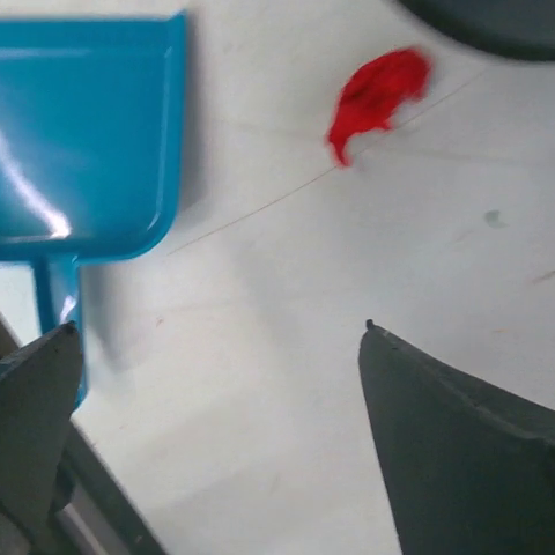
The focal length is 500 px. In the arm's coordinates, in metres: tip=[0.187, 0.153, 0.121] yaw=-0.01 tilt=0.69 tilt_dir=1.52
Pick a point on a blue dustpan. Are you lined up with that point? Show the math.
Blue dustpan: at (45, 97)
Spot straight below the gripper: (211, 266)
Offset right in the picture ≈ -0.079 m
Offset up in the picture ≈ 0.082 m
Picture right, in the arm's axes = (cos(yaw), sin(yaw)) = (cos(-0.01), sin(-0.01)) = (1.000, -0.010)
Picture up, in the arm's axes = (-sin(yaw), cos(yaw)) = (0.010, 1.000)
Move = offset right × picture right + offset up × picture up = -0.079 × (1.000, -0.010) + 0.082 × (0.010, 1.000) = (-0.078, 0.083) m
Target = tip + move = (0.187, 0.153) + (-0.078, 0.083) = (0.109, 0.236) m
Length of the move = √((-0.078)² + 0.083²) = 0.114 m
Lined up (within 0.02 m)? 0.114 ≥ 0.02, so no
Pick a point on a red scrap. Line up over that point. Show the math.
Red scrap: at (389, 81)
Spot straight below the gripper: (211, 266)
Offset right in the picture ≈ 0.080 m
Offset up in the picture ≈ 0.089 m
Picture right, in the arm's axes = (cos(yaw), sin(yaw)) = (cos(-0.01), sin(-0.01)) = (1.000, -0.010)
Picture up, in the arm's axes = (-sin(yaw), cos(yaw)) = (0.010, 1.000)
Move = offset right × picture right + offset up × picture up = 0.080 × (1.000, -0.010) + 0.089 × (0.010, 1.000) = (0.081, 0.088) m
Target = tip + move = (0.187, 0.153) + (0.081, 0.088) = (0.268, 0.241) m
Length of the move = √(0.081² + 0.088²) = 0.120 m
Lined up already (within 0.02 m)? 0.120 ≥ 0.02, so no
